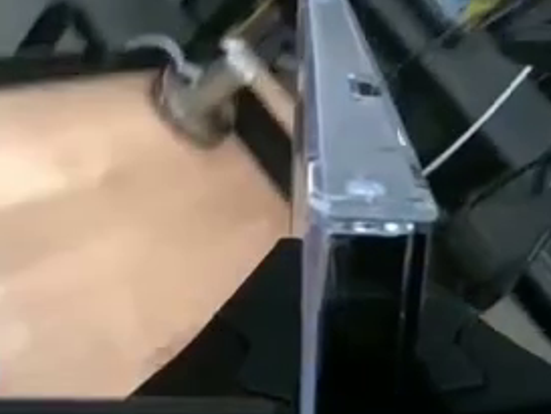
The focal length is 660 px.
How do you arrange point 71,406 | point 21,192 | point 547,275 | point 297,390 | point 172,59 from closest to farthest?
point 71,406 → point 297,390 → point 21,192 → point 172,59 → point 547,275

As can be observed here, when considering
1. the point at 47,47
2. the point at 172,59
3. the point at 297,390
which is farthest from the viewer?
the point at 172,59

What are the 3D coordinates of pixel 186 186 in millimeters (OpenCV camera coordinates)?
(-86, -20, 621)

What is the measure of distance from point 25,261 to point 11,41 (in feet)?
5.865

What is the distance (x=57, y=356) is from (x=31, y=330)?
0.077 feet

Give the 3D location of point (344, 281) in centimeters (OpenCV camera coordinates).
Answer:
(0.7, 0.8, 6.8)

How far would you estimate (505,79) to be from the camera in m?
1.179

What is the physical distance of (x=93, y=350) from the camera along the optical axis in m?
0.440

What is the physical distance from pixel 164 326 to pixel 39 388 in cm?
11.8

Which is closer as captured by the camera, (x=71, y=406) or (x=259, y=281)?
(x=71, y=406)

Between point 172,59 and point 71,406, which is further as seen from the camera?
point 172,59

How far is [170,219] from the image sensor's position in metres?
0.576

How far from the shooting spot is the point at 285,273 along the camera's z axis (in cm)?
9.0

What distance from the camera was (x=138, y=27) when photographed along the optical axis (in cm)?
262.5

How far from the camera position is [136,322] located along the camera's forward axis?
1.573 ft

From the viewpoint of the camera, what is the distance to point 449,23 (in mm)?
1165

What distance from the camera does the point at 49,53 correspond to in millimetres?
573

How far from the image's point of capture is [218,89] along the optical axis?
26.18 inches

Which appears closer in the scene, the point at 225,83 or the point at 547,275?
the point at 225,83

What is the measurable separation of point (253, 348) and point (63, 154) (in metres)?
0.493

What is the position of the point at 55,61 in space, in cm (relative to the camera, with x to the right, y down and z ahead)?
(-19.7, -13.0, 56.5)

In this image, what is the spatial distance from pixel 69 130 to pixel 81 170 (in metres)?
0.043

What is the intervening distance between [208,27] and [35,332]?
2195 mm
